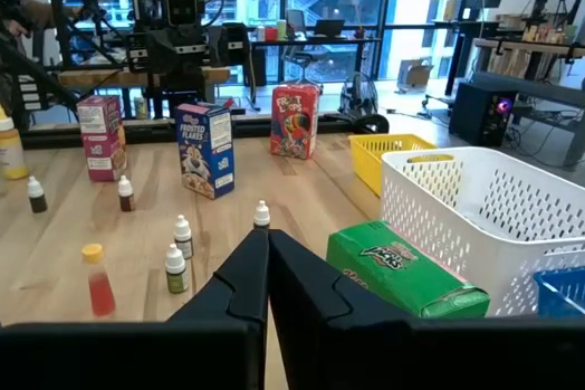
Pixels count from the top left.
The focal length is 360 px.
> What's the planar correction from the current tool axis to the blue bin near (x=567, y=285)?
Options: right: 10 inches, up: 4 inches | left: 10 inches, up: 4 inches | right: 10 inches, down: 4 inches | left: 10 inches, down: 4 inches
right: 10 inches, down: 4 inches
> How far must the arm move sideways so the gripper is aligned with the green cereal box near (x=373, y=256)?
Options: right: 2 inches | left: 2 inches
right: 2 inches
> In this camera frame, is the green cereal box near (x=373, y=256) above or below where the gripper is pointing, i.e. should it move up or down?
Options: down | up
down
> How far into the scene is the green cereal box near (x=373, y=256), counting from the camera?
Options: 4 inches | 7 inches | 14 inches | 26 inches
7 inches
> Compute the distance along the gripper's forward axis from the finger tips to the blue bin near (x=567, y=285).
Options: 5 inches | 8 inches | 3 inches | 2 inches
5 inches
